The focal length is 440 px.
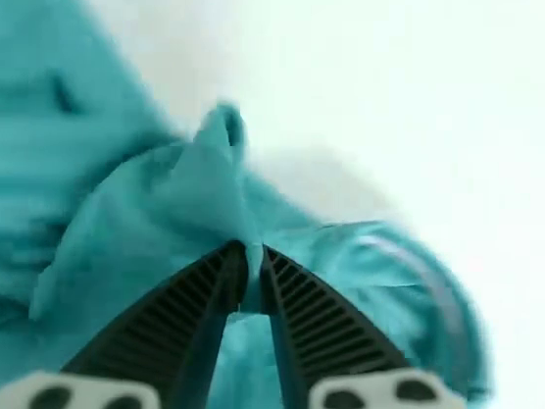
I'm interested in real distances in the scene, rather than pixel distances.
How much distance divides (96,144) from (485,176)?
187 millimetres

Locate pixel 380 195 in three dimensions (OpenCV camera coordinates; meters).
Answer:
(0.054, -0.004, 0.220)

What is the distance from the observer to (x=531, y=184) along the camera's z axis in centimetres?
22.4

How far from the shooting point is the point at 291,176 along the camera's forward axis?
0.715 feet

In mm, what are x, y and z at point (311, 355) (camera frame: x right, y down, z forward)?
(8, 31, 91)

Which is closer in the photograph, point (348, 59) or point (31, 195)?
point (31, 195)

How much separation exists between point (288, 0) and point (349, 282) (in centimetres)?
14.0

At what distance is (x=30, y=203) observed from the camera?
0.617ft

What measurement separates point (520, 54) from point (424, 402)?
0.21m

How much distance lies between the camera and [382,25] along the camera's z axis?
0.22 m

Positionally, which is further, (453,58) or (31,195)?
(453,58)

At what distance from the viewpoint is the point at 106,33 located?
0.21 m

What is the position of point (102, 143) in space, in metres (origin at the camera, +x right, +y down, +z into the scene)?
(-0.075, -0.027, 0.195)

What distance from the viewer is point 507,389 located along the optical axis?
0.730 ft

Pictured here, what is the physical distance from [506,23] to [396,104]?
70mm

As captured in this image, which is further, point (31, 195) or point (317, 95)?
point (317, 95)

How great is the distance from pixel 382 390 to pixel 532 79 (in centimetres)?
20.9

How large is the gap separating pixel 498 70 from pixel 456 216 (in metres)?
0.08

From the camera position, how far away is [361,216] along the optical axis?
0.22 metres

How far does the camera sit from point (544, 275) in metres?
0.22

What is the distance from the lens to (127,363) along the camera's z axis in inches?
3.41
